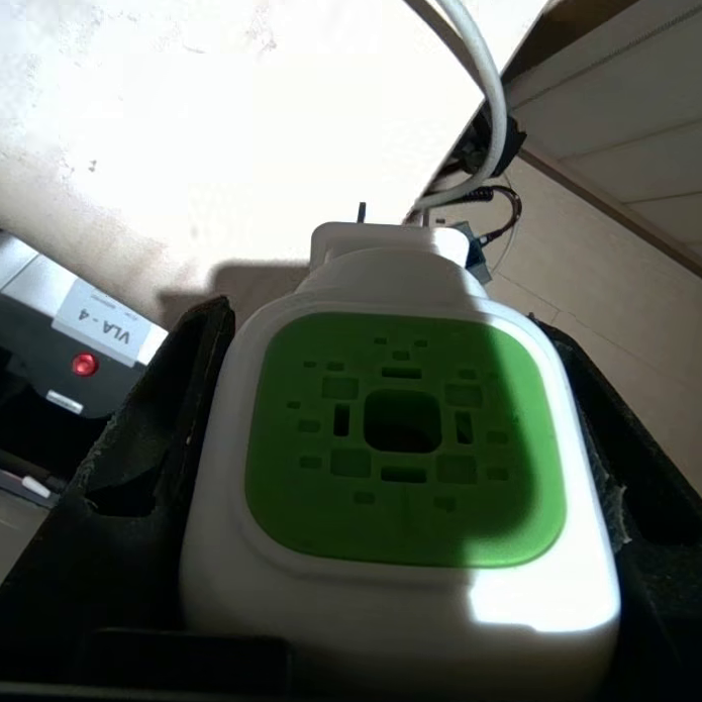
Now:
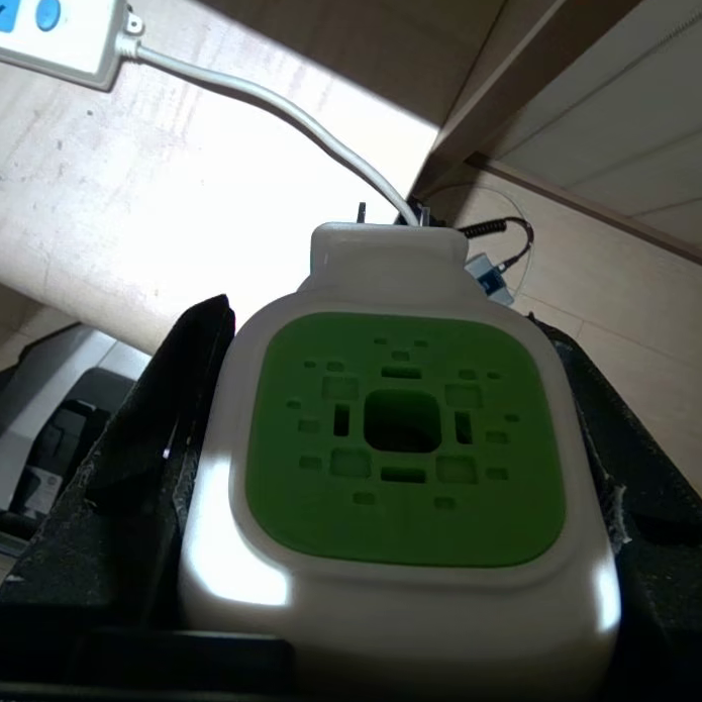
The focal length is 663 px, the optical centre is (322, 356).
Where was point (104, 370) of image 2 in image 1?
[8, 297]
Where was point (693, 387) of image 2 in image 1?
[658, 393]
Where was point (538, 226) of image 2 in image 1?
[526, 200]
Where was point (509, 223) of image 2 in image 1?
[496, 193]
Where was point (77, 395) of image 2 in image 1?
out of view
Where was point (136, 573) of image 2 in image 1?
on the gripper
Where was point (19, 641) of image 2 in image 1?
on the gripper
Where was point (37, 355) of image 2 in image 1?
out of view
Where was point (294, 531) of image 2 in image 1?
on the gripper
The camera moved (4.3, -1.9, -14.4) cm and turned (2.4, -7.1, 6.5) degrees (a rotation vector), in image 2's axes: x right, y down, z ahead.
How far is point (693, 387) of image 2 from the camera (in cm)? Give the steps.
In image 1: (658, 393)
Lens distortion: small
Corrected for the turn = (658, 393) rotated by (-2.4, 7.1, -6.5) degrees = (773, 379)
Parallax in x = 773 − 693 = 80 px
Pixels from centre = 773 − 322 = 451 px
Depth = (focal length × move right − pixels from centre × move ahead) / parallax = (663 × 4.3 − 451 × (-14.4)) / 80 = (2850.9 − (-6494.4)) / 80 = 9345.3 / 80 = 116.8 cm
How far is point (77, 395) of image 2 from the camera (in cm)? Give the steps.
In image 1: out of view, so can't triangulate
Estimated depth ≈ 89.8 cm
